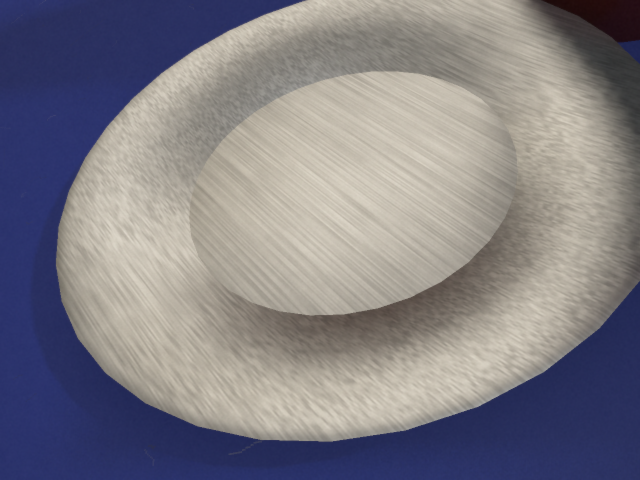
Prompt: Please give distance of pixel x=518, y=13 from the plate at x=358, y=215. Give it in cm.
Response: 11.4 cm

Prompt: Checking: how far is pixel x=80, y=147 from my camera right now? Give it in cm.
Response: 30.5 cm

Prompt: What is the distance between the camera and pixel x=518, y=13? Give it in cm.
Response: 26.3 cm

Prompt: Which is farther from the spot the photo was taken from, pixel x=96, y=165 or pixel x=105, y=298?
Response: Pixel x=96, y=165

Prompt: Please report the distance between the lens and the plate at x=358, y=215. Give it in cm.
Response: 22.9 cm

Prompt: Work out how far pixel x=410, y=142 is from pixel x=96, y=165. Give it in cm.
Response: 13.0 cm

Prompt: Find out if pixel x=45, y=108 is farther than 70 cm from the camera
Answer yes or no.
Response: No

Prompt: Give me the range from the camera to pixel x=410, y=142. Give it in cm.
Response: 24.7 cm

